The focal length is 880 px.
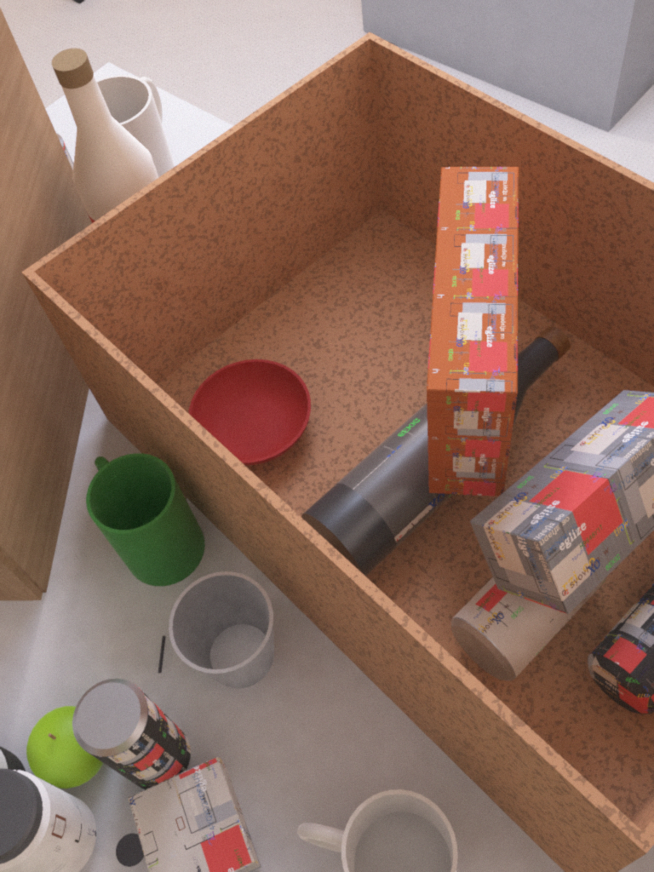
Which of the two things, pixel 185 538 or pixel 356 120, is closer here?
pixel 185 538

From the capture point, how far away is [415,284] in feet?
3.12

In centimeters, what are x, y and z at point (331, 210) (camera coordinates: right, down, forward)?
(0.5, -24.2, 94.9)

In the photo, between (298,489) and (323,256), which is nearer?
(298,489)

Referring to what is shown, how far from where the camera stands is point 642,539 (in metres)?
0.66

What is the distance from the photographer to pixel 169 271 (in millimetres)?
828

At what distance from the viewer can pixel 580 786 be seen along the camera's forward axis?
1.545ft

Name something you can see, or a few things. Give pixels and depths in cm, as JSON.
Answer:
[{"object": "mug", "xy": [391, 835], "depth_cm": 66.6}, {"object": "bowl", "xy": [253, 409], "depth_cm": 88.2}]

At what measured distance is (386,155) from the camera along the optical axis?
93.7 centimetres

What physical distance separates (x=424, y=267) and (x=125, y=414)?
1.218 ft

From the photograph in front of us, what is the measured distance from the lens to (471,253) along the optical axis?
65.7 centimetres

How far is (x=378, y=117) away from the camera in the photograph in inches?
35.53

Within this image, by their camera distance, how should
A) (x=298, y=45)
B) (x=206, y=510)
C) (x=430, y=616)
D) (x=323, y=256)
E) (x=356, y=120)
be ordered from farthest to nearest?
(x=298, y=45) → (x=323, y=256) → (x=356, y=120) → (x=206, y=510) → (x=430, y=616)

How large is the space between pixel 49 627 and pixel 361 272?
0.49 metres

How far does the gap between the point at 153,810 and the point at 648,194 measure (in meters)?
0.61

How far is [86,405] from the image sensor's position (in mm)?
915

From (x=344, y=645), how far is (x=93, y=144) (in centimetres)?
48.4

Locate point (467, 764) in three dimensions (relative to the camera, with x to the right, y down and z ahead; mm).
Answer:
(104, 243, 654)
